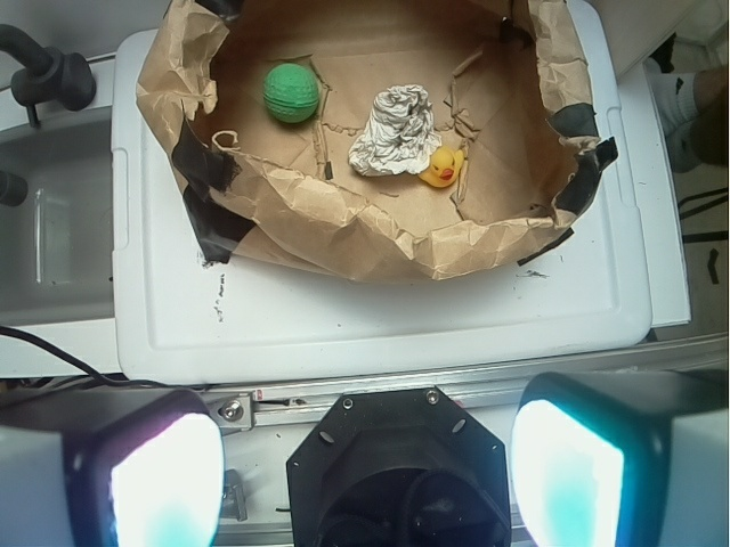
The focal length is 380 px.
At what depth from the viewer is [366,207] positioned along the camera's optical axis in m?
0.168

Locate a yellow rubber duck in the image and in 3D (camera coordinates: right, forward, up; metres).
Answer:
(444, 168), at (0.070, 0.269, 0.080)

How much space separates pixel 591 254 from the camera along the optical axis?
279 mm

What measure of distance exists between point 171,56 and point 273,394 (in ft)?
0.742

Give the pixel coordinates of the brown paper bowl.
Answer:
(376,234)

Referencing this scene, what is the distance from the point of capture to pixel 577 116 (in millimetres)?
178

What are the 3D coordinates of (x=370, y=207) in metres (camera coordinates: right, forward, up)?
(0.010, 0.168, 0.032)

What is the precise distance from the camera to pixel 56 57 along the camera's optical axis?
10.97 inches

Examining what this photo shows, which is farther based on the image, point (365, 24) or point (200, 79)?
point (365, 24)

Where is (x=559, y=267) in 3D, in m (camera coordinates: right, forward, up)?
(0.161, 0.279, 0.009)

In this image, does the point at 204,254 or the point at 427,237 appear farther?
the point at 204,254

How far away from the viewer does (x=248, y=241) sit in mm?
259

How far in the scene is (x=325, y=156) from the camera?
288 millimetres

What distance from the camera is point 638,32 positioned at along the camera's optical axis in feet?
0.800

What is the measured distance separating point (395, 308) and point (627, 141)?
0.231 metres

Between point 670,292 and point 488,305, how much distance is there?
14.9cm

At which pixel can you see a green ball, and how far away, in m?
[291,92], 0.259 m

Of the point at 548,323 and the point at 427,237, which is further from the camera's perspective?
the point at 548,323

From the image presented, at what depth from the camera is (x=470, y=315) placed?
0.911 feet

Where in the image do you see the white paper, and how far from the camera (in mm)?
(394, 130), 270 mm

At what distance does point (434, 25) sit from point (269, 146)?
16.6 centimetres
